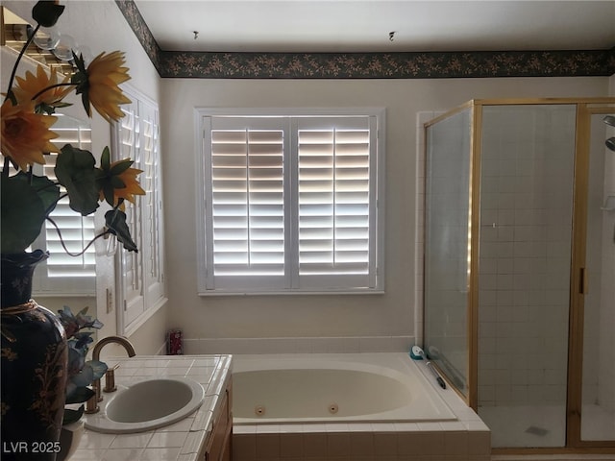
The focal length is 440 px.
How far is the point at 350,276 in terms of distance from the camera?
2.89 m

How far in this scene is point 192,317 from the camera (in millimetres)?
2912

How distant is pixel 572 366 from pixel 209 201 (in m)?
2.33

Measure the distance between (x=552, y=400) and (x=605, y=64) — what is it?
2.13 m

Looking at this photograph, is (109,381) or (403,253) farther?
(403,253)

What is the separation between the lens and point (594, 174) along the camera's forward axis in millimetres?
2367

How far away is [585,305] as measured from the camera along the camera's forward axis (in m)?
2.39

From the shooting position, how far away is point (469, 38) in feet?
8.68

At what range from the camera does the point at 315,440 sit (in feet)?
6.54

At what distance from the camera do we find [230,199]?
2.83m

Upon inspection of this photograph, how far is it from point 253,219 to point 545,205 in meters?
1.75

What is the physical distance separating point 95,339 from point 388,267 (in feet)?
6.06

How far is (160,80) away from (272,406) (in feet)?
7.18

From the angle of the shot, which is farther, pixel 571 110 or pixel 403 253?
pixel 403 253

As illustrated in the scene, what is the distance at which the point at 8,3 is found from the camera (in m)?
1.19

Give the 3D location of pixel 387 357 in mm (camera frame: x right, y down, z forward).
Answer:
(527, 836, 2863)

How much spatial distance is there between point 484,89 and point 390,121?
646mm

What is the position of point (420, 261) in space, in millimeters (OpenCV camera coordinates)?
(755, 209, 2916)

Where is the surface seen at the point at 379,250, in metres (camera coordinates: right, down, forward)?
(0.47, 0.13, 2.89)

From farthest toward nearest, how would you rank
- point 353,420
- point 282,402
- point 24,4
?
point 282,402
point 353,420
point 24,4

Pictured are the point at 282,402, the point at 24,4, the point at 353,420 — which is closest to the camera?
the point at 24,4

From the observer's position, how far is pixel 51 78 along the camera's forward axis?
0.71 meters
